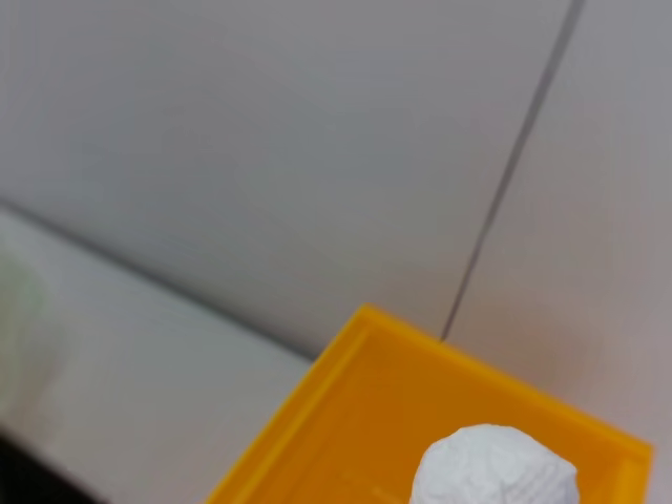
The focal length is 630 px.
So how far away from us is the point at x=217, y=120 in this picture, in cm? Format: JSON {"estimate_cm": 35.9}
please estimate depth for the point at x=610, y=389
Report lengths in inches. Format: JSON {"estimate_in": 13.4}
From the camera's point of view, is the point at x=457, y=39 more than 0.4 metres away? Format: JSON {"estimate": false}
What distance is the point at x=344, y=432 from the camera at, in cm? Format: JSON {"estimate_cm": 32.9}
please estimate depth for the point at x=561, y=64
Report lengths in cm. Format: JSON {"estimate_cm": 26.4}
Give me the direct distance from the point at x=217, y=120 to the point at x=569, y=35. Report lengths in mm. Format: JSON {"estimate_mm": 191}
